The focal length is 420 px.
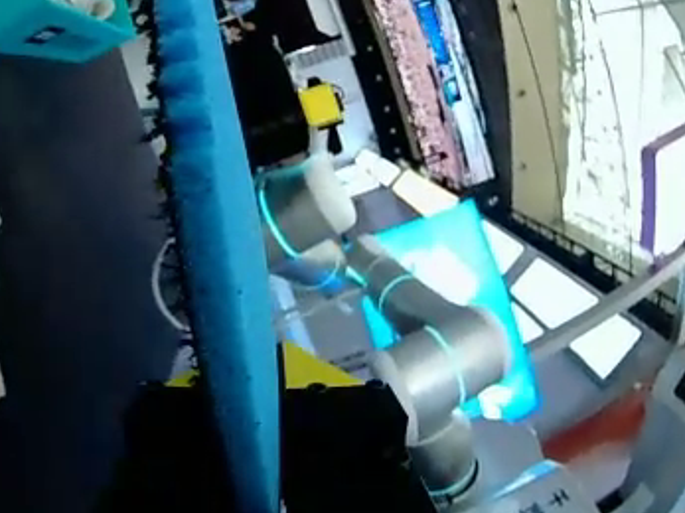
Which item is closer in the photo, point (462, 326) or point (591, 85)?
point (462, 326)

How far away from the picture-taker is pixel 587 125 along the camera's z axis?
183.42 inches

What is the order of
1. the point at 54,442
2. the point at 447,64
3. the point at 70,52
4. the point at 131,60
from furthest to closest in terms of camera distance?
1. the point at 447,64
2. the point at 131,60
3. the point at 70,52
4. the point at 54,442

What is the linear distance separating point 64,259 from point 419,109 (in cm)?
654.7

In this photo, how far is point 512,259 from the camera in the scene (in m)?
4.428

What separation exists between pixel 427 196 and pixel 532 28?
3.057 meters

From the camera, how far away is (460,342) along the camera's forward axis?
1.693 ft

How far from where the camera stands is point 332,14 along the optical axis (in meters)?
6.187

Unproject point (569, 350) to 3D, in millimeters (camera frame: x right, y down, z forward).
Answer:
(1788, 789, 2880)

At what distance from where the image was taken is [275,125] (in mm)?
330

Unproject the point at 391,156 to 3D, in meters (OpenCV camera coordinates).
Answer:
(0.854, -1.642, 6.866)

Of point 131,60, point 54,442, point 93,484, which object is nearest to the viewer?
point 54,442

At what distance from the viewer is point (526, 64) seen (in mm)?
4889

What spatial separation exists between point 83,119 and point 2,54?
24.5 centimetres

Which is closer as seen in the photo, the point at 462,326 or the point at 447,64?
the point at 462,326

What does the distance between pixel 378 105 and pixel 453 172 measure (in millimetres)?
1675

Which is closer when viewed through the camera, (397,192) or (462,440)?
(462,440)

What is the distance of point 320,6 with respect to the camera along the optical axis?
20.067 feet

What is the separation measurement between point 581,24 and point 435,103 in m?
2.808

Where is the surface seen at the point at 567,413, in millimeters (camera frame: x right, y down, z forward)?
(1531, 1094, 2375)

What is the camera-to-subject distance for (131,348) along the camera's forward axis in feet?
2.082

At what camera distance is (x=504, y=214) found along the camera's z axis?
6.493 metres

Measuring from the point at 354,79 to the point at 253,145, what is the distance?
269.74 inches
